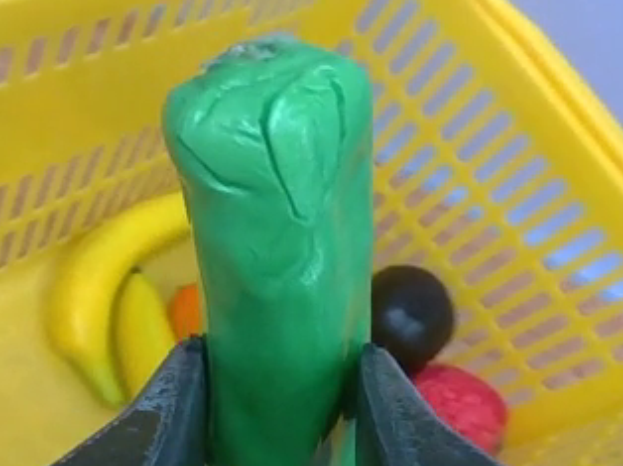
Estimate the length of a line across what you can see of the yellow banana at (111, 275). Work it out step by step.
Physical size ≈ 10.9 cm
Edges: (76, 367), (140, 202)
Size in pixels = sqrt((140 - 76)^2 + (367 - 202)^2) = 177 px
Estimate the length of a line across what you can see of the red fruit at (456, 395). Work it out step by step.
Physical size ≈ 5.8 cm
Edges: (422, 369), (502, 431)
Size in pixels = sqrt((502 - 422)^2 + (431 - 369)^2) = 101 px
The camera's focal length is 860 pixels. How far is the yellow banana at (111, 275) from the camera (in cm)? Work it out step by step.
Distance = focal length * physical size / size in pixels = 860 * 10.9 / 177 = 53.0 cm
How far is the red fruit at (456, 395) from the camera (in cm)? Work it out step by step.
Distance = focal length * physical size / size in pixels = 860 * 5.8 / 101 = 49.4 cm
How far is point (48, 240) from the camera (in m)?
0.496
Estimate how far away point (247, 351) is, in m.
0.131
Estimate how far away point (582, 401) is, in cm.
48.4
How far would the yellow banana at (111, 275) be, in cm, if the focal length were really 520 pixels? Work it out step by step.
Distance = focal length * physical size / size in pixels = 520 * 10.9 / 177 = 32.0 cm
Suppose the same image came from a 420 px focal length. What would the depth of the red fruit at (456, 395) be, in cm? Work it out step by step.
Distance = focal length * physical size / size in pixels = 420 * 5.8 / 101 = 24.1 cm
